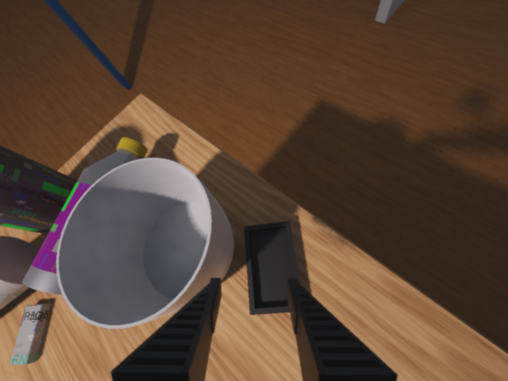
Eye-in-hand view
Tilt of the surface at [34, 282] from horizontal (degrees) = 2°
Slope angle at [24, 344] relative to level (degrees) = 0°
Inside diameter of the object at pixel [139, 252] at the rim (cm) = 11.4 centimeters
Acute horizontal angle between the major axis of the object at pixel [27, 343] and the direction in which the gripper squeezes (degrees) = 85°
